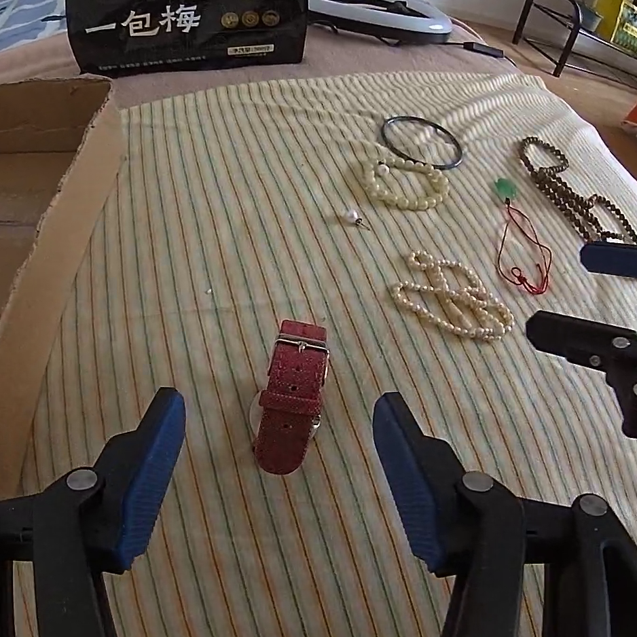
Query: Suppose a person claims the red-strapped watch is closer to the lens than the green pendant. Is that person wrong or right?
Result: Right
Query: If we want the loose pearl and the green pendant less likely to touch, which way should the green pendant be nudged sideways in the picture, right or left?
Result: Right
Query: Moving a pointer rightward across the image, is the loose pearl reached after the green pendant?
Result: No
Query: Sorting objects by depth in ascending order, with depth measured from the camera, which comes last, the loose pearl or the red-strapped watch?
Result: The loose pearl
